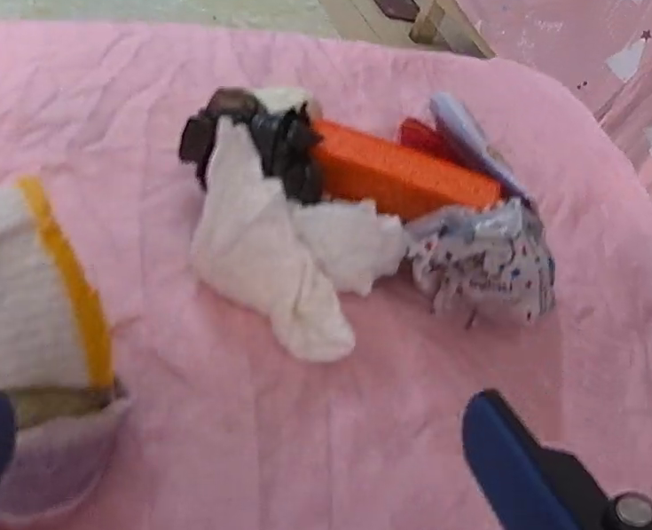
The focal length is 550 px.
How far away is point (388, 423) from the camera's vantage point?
0.664 ft

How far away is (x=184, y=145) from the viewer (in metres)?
0.223

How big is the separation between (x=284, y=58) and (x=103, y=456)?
272 mm

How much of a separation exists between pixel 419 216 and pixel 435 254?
0.030 meters

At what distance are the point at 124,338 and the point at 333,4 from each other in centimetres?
231.2

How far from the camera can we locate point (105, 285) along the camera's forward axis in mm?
197

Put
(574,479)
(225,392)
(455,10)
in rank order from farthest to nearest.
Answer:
(455,10), (225,392), (574,479)

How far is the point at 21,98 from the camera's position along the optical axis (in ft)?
0.797

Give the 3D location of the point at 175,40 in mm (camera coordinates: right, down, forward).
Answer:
(-91, -141, 313)

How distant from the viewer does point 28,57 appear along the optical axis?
265mm

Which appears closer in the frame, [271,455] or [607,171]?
[271,455]

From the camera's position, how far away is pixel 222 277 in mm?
205

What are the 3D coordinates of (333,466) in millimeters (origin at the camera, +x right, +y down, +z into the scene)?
(4, 71, 184)

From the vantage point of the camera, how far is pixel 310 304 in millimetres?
204

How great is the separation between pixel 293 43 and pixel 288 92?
127 mm

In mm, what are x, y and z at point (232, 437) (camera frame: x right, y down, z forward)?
(-30, 59, 178)

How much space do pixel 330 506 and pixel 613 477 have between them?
144mm

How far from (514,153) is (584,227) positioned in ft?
0.233

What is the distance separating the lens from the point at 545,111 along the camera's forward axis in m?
0.414

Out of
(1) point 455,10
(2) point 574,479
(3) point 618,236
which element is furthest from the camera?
(1) point 455,10

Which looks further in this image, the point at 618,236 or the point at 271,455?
the point at 618,236

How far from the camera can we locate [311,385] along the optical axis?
20.2cm

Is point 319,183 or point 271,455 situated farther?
point 319,183
